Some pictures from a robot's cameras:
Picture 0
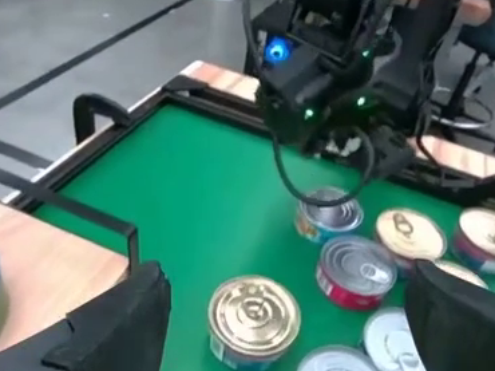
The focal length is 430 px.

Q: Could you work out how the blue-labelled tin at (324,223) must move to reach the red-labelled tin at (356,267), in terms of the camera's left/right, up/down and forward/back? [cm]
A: 2.6 right, then 4.8 down, then 5.5 back
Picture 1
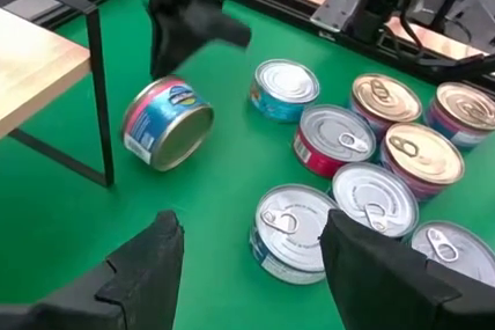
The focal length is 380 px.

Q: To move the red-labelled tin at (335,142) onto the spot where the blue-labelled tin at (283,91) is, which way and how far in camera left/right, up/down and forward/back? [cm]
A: 4.7 left, then 6.3 up, then 4.1 forward
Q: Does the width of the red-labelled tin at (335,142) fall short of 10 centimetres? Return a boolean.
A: true
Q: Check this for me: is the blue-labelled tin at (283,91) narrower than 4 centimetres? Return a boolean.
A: false
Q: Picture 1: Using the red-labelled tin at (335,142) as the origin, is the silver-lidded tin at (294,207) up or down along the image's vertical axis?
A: down
